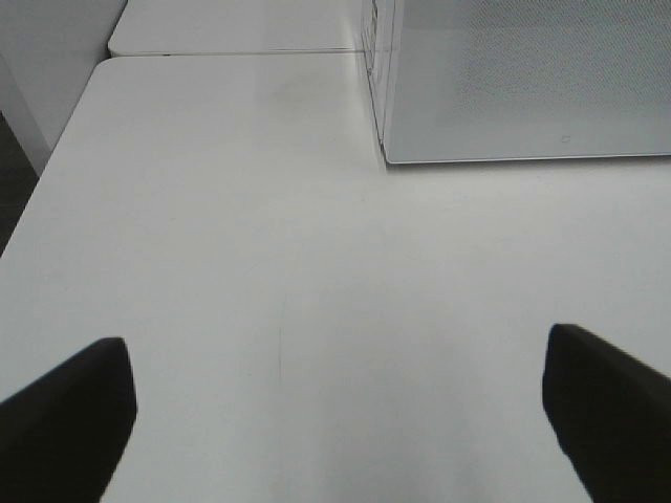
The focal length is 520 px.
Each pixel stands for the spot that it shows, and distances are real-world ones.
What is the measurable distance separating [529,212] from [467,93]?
12.8 cm

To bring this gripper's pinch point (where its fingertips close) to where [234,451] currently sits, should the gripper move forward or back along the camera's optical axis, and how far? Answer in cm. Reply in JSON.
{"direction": "forward", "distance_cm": 22.2}

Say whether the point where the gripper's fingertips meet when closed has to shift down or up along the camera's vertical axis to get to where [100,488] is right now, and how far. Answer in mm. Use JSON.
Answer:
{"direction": "down", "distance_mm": 21}

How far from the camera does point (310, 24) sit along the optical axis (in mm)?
740

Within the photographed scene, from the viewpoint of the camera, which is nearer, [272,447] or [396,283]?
[272,447]

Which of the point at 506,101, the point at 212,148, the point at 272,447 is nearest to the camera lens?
the point at 272,447

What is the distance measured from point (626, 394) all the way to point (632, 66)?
1.483ft

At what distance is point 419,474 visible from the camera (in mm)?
334

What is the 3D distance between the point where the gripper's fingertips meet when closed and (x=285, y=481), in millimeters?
248

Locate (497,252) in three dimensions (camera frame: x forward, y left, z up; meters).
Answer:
(0.460, -0.145, -0.021)

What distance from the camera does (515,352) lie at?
1.291ft

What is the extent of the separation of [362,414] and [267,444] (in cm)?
6.7

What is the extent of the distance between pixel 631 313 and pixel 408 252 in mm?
183

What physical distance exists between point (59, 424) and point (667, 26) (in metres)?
0.506

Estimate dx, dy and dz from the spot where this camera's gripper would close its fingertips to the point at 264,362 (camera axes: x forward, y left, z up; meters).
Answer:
(0.266, 0.051, -0.068)

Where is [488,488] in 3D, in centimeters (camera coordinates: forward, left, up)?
(32.8, -9.7, -16.4)

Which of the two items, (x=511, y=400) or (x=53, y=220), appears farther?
(x=53, y=220)

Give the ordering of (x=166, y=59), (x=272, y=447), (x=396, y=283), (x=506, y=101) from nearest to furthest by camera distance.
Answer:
(x=272, y=447), (x=396, y=283), (x=506, y=101), (x=166, y=59)

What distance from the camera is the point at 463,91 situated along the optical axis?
1.510ft

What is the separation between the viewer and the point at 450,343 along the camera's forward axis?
0.399 m

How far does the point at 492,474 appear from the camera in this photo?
0.334m

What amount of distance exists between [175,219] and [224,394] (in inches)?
7.26

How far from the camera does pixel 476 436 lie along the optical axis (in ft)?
1.149

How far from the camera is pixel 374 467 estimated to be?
33.6 cm

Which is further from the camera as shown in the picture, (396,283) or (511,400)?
(396,283)

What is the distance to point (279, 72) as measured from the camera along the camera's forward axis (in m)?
0.655

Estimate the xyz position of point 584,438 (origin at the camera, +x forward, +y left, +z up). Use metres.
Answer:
(0.105, -0.050, -0.042)
